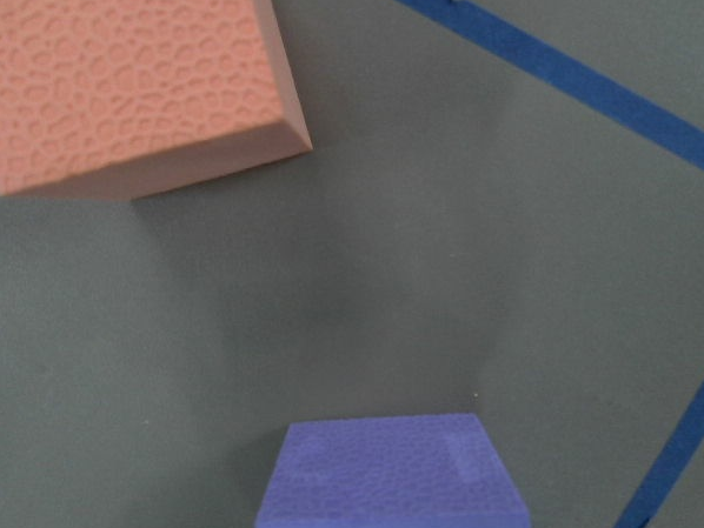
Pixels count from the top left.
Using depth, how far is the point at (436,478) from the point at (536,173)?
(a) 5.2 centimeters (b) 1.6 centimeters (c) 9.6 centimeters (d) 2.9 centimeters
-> c
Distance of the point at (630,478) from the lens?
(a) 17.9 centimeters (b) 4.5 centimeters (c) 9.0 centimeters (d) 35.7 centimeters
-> a
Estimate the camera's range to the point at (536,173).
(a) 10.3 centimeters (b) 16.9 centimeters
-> b
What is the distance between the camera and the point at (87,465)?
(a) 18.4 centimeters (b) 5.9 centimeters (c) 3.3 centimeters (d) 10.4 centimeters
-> a
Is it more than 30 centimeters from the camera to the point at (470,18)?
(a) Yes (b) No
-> b
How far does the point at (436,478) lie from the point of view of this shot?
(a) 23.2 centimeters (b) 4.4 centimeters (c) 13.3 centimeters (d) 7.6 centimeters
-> c
